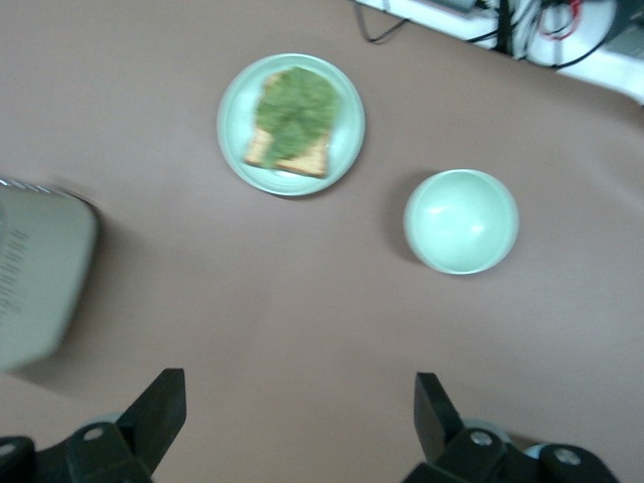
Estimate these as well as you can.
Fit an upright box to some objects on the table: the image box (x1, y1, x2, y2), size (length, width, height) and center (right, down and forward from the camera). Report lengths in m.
1. mint green bowl: [404, 169, 519, 275]; [0.138, 0.134, 0.053]; [0.181, -0.026, 0.524] m
2. mint green plate: [217, 53, 365, 196]; [0.205, 0.196, 0.022]; [-0.044, -0.165, 0.558] m

